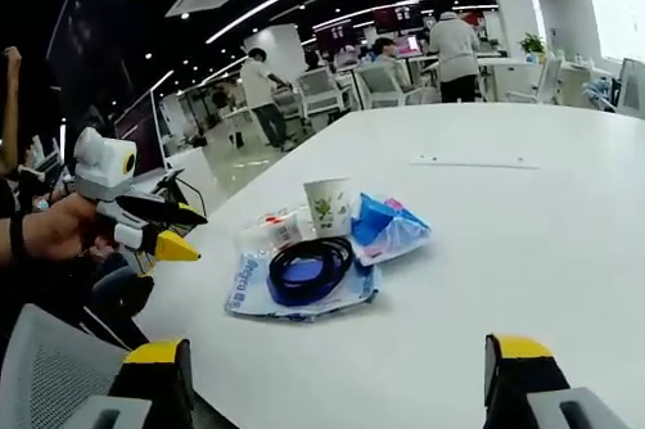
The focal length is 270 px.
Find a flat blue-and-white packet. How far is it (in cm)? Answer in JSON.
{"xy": [264, 289], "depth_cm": 35.9}
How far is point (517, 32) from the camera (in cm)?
315.0
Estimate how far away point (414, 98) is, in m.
2.284
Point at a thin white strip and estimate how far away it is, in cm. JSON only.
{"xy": [473, 159], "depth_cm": 50.9}
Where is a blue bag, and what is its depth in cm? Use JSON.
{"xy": [387, 225], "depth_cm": 34.0}
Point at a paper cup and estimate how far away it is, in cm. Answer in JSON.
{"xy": [330, 202], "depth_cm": 36.9}
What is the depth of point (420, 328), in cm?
25.2
